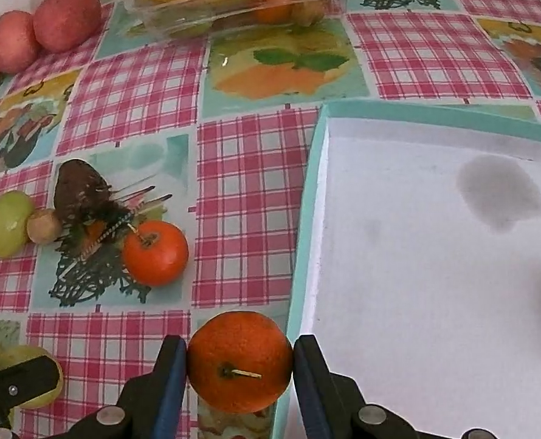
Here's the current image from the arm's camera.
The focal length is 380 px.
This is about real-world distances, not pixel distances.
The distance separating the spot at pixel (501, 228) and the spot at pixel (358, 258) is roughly 9 cm.
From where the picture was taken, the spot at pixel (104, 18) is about 37 cm away.
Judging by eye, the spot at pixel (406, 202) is 20 cm from the camera.
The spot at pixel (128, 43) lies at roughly 33 cm from the camera.
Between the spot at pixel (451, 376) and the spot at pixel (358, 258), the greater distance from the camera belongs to the spot at pixel (358, 258).
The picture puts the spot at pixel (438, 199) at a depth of 20 cm.
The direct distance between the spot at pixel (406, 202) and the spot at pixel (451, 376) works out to 10 cm.
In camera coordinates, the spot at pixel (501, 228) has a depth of 19 cm.
